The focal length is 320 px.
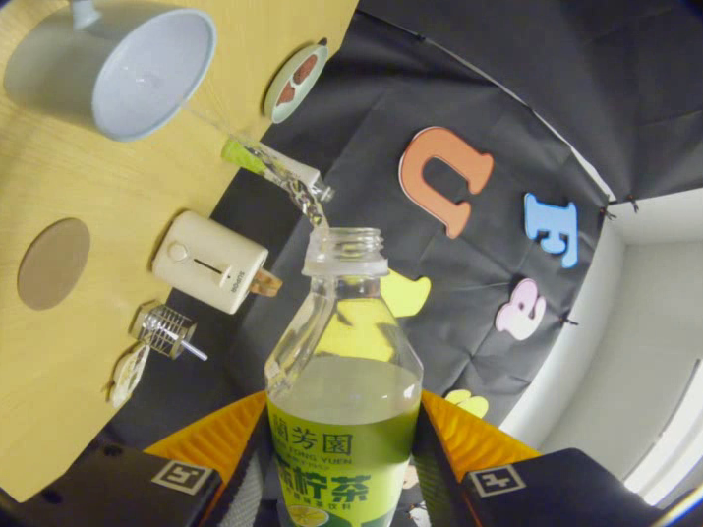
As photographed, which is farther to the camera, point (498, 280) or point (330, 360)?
point (498, 280)

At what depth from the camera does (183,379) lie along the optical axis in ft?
2.37

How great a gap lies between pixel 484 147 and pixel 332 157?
1.546ft

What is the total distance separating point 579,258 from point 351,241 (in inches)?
51.62

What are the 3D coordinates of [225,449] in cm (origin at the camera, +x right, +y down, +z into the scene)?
(-4.3, 7.3, 8.3)

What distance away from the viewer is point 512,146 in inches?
33.41

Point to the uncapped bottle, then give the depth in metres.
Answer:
(343,387), 0.099 metres

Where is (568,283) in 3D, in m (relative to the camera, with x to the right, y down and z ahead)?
(0.873, 0.091, 1.052)

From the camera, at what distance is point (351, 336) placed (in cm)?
10.7

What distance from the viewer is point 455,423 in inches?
4.03

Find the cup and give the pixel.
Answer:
(114,68)

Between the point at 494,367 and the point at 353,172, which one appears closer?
the point at 353,172

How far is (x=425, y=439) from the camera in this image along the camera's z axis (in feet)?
0.34

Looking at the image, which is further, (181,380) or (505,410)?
(505,410)

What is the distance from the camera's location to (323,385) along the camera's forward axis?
0.10 meters

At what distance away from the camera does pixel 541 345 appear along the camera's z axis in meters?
1.06

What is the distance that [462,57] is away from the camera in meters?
0.72

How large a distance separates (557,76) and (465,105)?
1.076ft

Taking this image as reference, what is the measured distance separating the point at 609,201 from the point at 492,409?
3.756 ft
